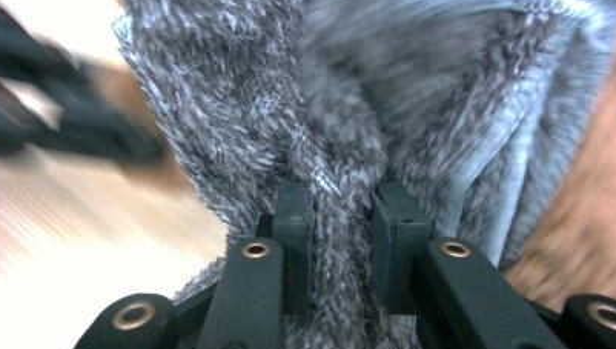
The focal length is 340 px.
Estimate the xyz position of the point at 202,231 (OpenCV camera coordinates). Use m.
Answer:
(-0.056, 0.030, 0.177)

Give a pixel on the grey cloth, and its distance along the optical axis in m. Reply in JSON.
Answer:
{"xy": [352, 91], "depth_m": 0.095}

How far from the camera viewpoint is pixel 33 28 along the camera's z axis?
232 millimetres

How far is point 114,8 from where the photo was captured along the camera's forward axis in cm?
24.4

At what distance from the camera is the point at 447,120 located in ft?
0.325

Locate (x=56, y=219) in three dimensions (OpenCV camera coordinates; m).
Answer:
(-0.135, 0.024, 0.178)

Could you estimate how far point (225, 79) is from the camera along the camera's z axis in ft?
0.313

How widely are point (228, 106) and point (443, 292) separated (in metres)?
0.073

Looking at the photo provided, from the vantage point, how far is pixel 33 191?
18.3cm

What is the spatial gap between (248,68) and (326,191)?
0.137 ft

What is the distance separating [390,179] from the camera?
0.098 m

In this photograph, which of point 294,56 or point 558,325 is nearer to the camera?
point 558,325

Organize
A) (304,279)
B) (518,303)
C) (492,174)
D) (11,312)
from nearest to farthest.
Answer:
1. (518,303)
2. (304,279)
3. (492,174)
4. (11,312)

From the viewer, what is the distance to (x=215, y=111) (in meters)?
0.095

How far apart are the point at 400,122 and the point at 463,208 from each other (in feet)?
0.108

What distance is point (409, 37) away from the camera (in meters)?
0.094

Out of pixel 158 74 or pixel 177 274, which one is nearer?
pixel 158 74
